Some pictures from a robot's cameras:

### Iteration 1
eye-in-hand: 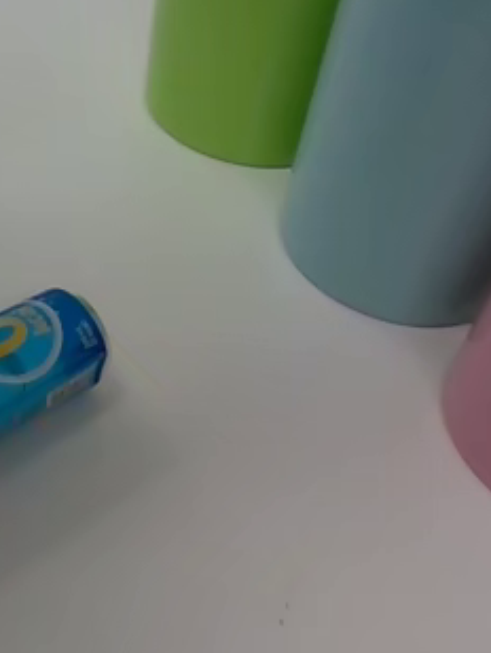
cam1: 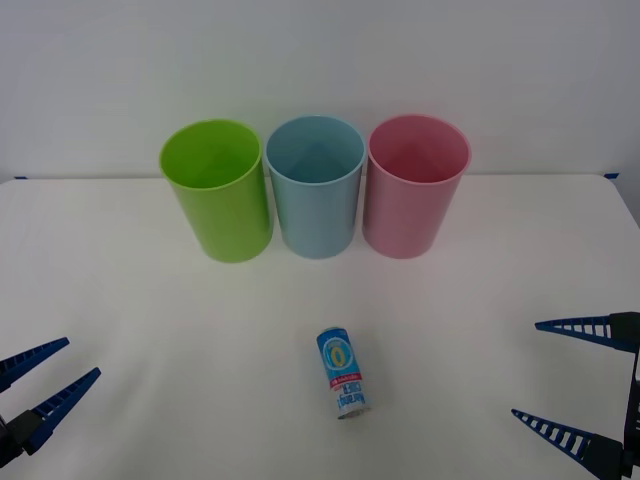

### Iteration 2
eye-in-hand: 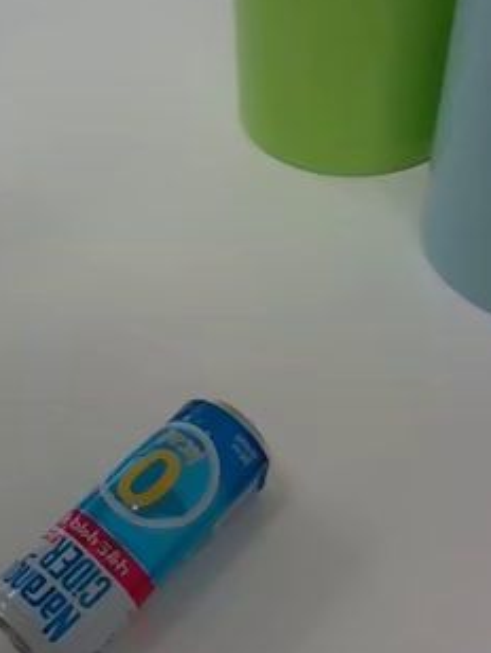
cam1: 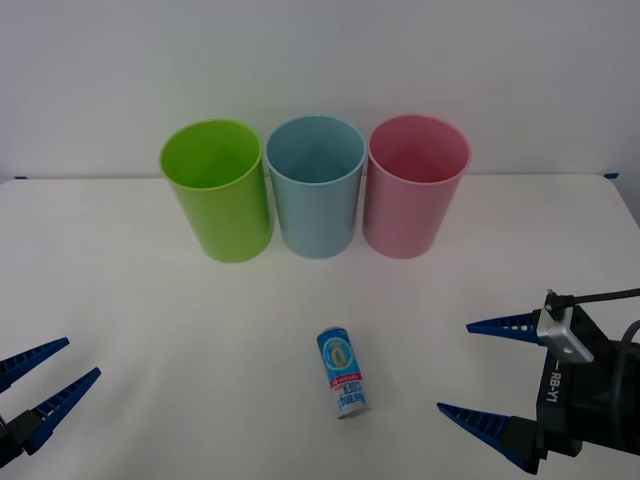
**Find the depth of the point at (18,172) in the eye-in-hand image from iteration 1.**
Approximately 21.4 in

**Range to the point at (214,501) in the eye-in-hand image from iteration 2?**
Approximately 13.4 in

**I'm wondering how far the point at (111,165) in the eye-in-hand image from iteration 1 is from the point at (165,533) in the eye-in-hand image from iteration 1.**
Approximately 11.2 in

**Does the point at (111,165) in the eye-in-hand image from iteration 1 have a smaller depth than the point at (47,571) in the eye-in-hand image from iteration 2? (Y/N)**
N

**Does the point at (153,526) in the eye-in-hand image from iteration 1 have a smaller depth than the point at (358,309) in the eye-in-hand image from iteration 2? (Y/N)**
Y

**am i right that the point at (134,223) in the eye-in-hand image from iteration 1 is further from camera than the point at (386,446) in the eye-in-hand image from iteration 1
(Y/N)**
Y

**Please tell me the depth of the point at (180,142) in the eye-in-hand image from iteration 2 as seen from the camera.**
Approximately 22.6 in

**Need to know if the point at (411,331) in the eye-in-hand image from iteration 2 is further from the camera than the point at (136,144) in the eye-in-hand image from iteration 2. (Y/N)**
N

